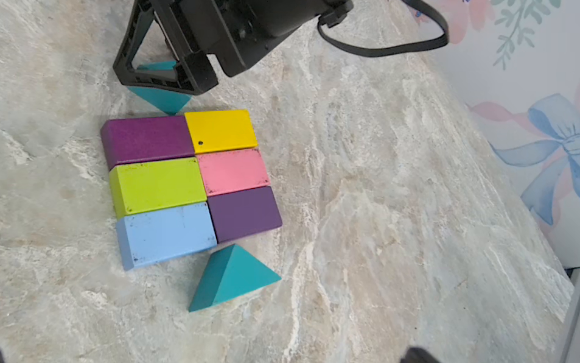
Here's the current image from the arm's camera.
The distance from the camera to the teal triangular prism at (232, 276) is 25.3 cm.
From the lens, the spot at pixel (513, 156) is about 68.0 cm away.
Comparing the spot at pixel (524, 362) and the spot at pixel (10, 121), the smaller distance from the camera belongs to the spot at pixel (10, 121).
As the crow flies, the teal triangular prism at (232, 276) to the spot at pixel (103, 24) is 19.1 cm.
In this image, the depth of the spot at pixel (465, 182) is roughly 55.6 cm.
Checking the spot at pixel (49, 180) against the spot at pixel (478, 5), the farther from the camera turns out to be the spot at pixel (478, 5).
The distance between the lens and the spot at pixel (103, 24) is 27.2 cm.
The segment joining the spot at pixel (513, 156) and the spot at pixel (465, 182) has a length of 17.1 cm.
